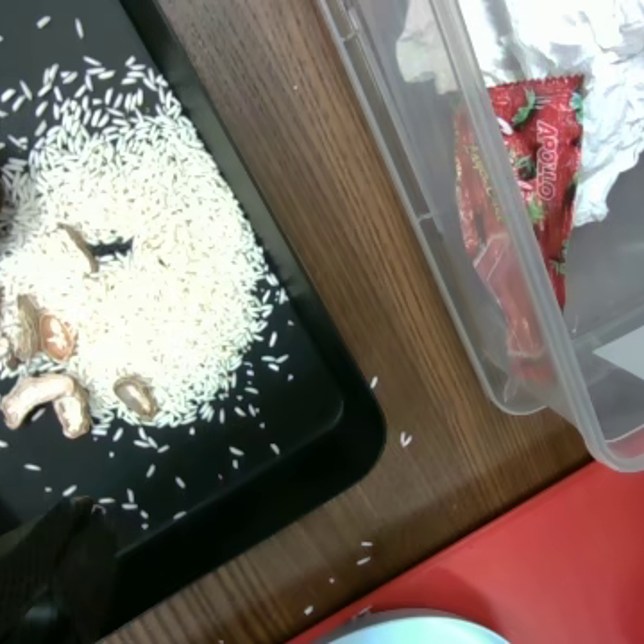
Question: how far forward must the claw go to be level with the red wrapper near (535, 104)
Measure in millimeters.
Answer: Around 197 mm

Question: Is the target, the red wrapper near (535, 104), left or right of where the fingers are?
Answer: Right

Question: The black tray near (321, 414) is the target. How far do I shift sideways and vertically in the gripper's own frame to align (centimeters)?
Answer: Left 3.4 cm / down 9.1 cm

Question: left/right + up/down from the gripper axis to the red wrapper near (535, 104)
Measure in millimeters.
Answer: Right 63 mm / up 47 mm

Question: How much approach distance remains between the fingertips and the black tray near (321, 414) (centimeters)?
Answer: Around 16.3 cm

